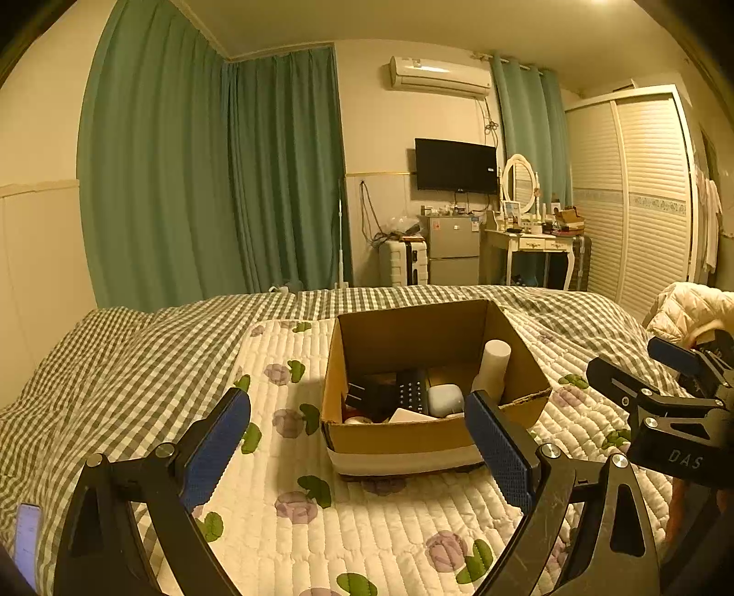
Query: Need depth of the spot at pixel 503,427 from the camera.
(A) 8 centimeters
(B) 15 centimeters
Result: A
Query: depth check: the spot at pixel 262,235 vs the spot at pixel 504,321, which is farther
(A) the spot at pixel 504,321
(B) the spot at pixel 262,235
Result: B
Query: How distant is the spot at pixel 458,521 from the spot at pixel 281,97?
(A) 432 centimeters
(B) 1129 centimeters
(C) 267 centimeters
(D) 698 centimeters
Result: C
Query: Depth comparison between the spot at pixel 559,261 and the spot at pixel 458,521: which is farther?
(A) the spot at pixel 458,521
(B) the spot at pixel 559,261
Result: B
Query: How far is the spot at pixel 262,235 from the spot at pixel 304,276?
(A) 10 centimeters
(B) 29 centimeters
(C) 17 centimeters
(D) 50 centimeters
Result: D
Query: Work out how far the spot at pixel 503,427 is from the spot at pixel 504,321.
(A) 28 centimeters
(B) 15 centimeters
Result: A
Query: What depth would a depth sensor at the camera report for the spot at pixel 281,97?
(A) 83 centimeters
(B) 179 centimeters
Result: B
